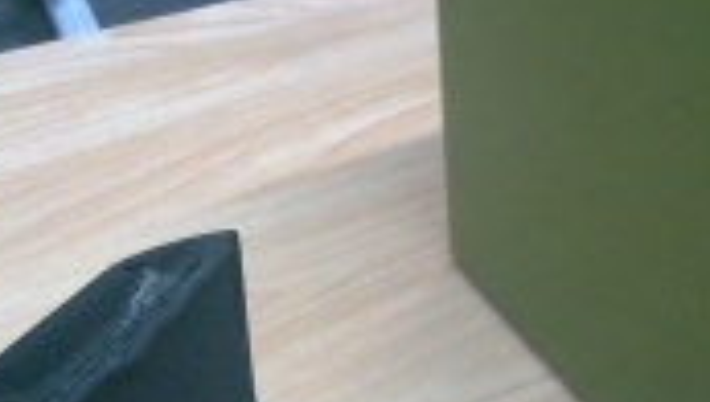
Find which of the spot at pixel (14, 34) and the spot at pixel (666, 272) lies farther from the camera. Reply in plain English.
It would be the spot at pixel (14, 34).
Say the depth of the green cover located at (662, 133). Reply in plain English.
Somewhere near 15.7 centimeters.
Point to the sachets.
I can't spot any sachets.
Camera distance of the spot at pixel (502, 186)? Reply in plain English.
22.2 centimeters from the camera.
